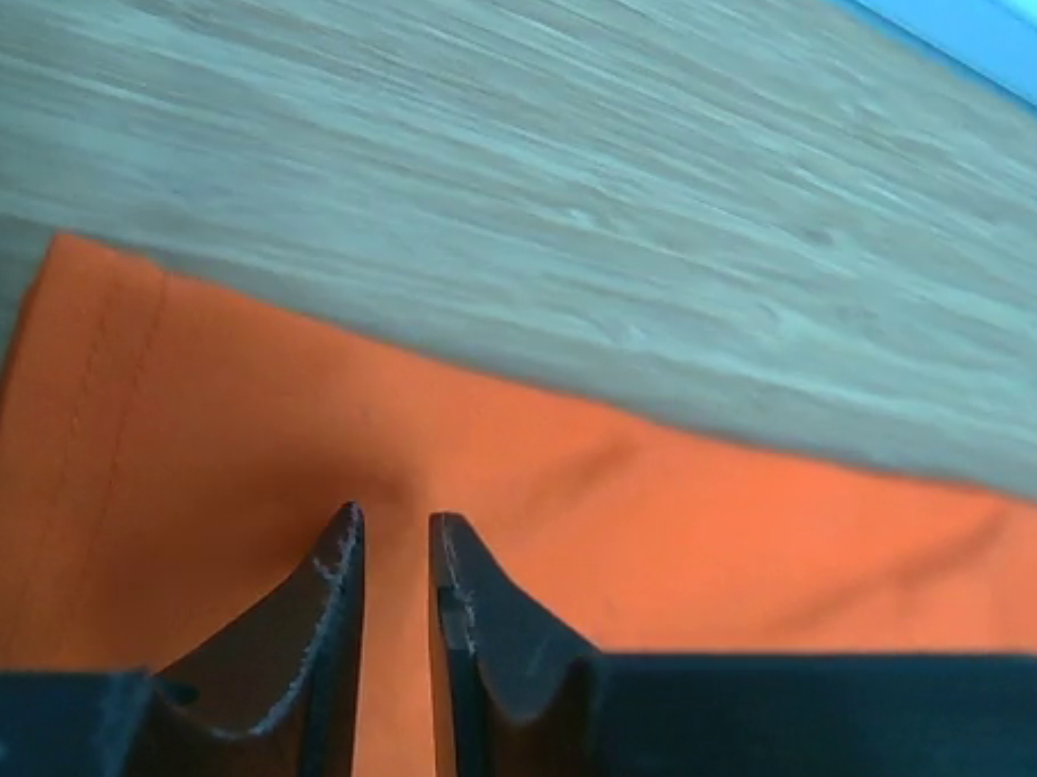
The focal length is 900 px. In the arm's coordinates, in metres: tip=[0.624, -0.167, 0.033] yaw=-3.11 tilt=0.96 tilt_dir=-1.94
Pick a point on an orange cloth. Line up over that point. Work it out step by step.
Orange cloth: at (183, 427)
Spot straight below the gripper: (374, 524)
Offset right in the picture: about -0.033 m
Offset up in the picture: about 0.018 m
Picture right, in the arm's axes = (cos(yaw), sin(yaw)) = (cos(-3.11), sin(-3.11)) = (-1.000, -0.032)
Picture up, in the arm's axes = (-sin(yaw), cos(yaw)) = (0.032, -1.000)
Move = offset right * picture right + offset up * picture up = -0.033 * (-1.000, -0.032) + 0.018 * (0.032, -1.000) = (0.034, -0.017) m
Target = tip + move = (0.624, -0.167) + (0.034, -0.017) = (0.658, -0.184) m
Length of the move = sqrt(0.034^2 + (-0.017)^2) = 0.038 m
Already lined up (within 0.02 m)? 0.038 >= 0.02, so no
